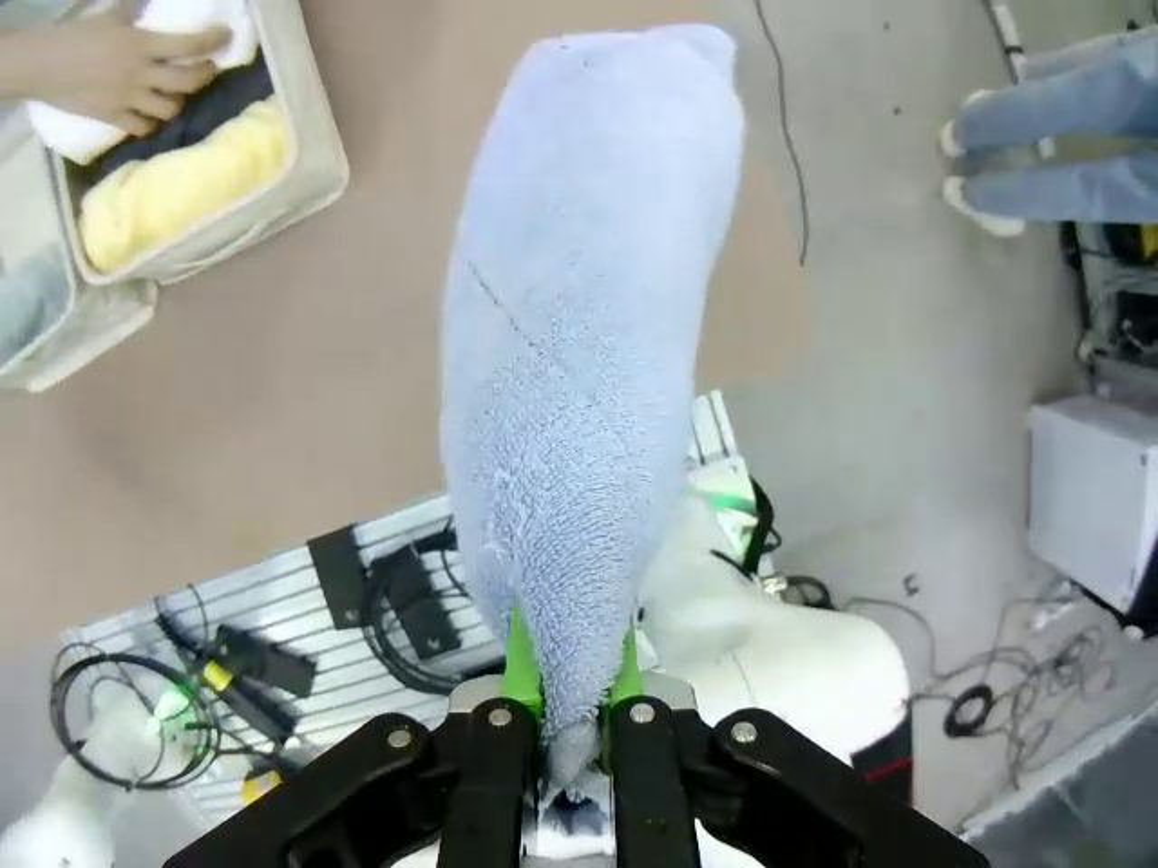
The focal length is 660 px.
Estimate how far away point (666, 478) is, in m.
0.15
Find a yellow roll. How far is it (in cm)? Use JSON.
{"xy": [147, 203], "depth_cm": 41.4}
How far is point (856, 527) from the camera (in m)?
1.71
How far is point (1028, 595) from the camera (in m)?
1.85
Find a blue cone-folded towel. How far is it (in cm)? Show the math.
Pixel: (601, 198)
Endpoints: (443, 371), (690, 416)
Size in the image = sqrt((690 - 443)**2 + (416 - 371)**2) = 251 px
Physical size ~ 6.4 cm
Depth = focal length * physical size / size in the image = 660 * 6.4 / 251 = 16.8 cm
